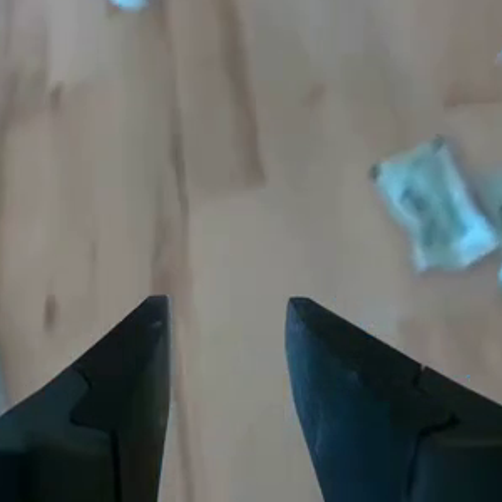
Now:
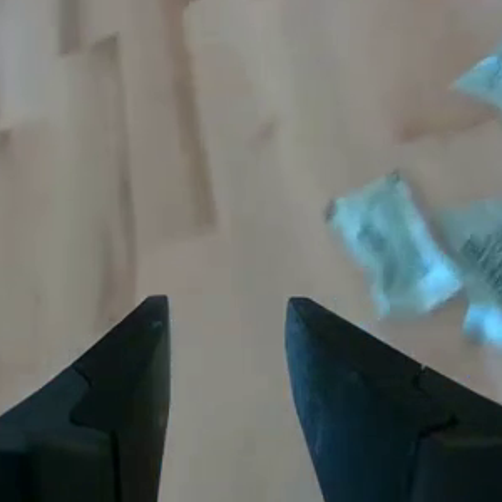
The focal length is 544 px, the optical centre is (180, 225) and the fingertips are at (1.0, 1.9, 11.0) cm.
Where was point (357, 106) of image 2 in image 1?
[404, 72]
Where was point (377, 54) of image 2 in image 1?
[425, 22]
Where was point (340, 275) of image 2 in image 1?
[382, 232]
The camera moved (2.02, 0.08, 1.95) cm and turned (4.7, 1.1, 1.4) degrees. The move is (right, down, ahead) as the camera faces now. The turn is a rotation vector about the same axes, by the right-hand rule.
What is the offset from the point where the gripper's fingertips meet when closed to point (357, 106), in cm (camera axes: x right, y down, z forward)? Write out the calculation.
Match in image 1: (404, 72)
Lens distortion: small
Corrected for the turn = (404, 72) rotated by (-4.7, -1.1, -1.4) degrees = (384, 115)
Parallax in x = 384 − 357 = 27 px
Pixels from centre = 384 − 180 = 204 px
Depth = (focal length × move right − pixels from centre × move ahead) ÷ parallax = (544 × 2.02 − 204 × 1.95) ÷ 27 = (1098.88 − 397.8) ÷ 27 = 701.08 ÷ 27 = 26.0 cm
Right of the camera = (x − centre x) × depth ÷ focal length = (357 − 180) × 26.0 ÷ 544 = 8.5 cm
Down from the camera = (y − centre y) × depth ÷ focal length = (106 − 225) × 26.0 ÷ 544 = -5.7 cm
From the fingertips = (right, down, depth) − fingertips = (8.5, -5.7, 26.0) − (1.0, 1.9, 11.0) = (7.5, -7.6, 15.0) cm
Is that point where the fingertips would close? no
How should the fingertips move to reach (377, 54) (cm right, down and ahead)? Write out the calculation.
Match in image 1: (425, 22)
Lens distortion: small
Corrected for the turn = (425, 22) rotated by (-4.7, -1.1, -1.4) degrees = (402, 67)
Parallax in x = 402 − 377 = 25 px
Pixels from centre = 402 − 180 = 222 px
Depth = (focal length × move right − pixels from centre × move ahead) ÷ parallax = (544 × 2.02 − 222 × 1.95) ÷ 25 = (1098.88 − 432.9) ÷ 25 = 665.98 ÷ 25 = 26.6 cm
Right of the camera = (x − centre x) × depth ÷ focal length = (377 − 180) × 26.6 ÷ 544 = 9.6 cm
Down from the camera = (y − centre y) × depth ÷ focal length = (54 − 225) × 26.6 ÷ 544 = -8.4 cm
From the fingertips = (right, down, depth) − fingertips = (9.6, -8.4, 26.6) − (1.0, 1.9, 11.0) = (8.6, -10.3, 15.6) cm
Is that point where the fingertips would close? no
